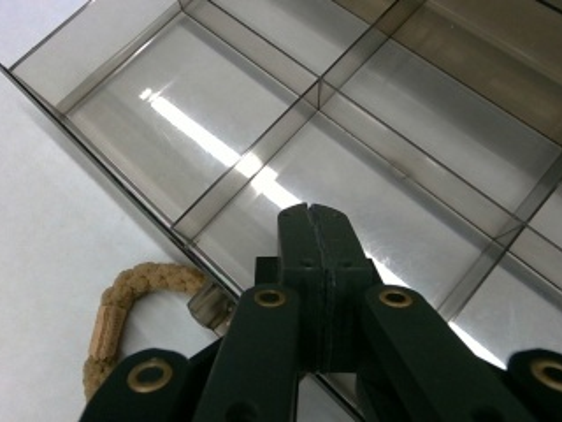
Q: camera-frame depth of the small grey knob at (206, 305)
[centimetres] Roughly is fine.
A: approx. 10 cm
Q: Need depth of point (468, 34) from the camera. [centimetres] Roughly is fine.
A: approx. 14 cm
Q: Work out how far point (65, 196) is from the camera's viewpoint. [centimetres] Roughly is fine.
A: approx. 13 cm
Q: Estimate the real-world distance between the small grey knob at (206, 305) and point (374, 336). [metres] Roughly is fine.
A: approx. 0.05 m
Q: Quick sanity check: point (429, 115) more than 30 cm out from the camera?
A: nope
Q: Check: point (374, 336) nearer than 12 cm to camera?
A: yep
